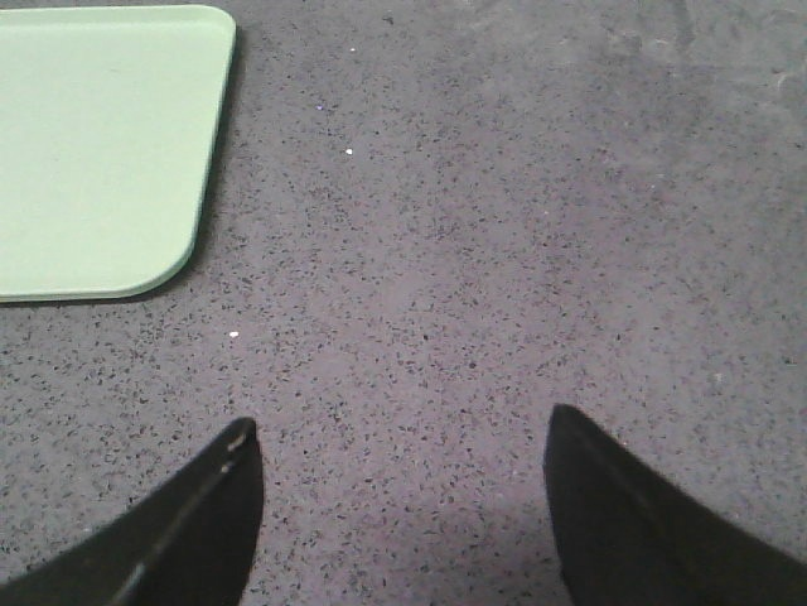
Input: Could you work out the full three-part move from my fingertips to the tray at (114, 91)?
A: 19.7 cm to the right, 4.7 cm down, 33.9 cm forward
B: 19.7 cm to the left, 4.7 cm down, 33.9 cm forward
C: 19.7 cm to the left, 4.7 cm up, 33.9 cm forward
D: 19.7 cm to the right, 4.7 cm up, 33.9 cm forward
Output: C
